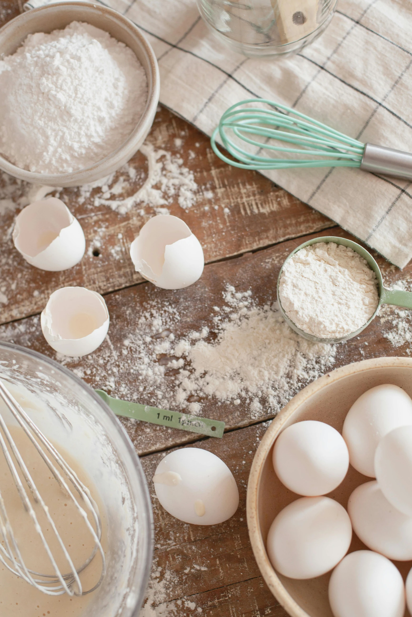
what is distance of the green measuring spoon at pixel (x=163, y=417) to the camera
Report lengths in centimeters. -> 42.2 cm.
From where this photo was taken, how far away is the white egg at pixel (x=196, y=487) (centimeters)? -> 37.2 cm.
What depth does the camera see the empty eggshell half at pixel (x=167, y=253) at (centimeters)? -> 39.8 cm.
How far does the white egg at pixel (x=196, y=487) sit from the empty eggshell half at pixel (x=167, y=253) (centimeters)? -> 14.1 cm.
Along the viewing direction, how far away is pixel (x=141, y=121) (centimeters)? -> 41.7 cm.
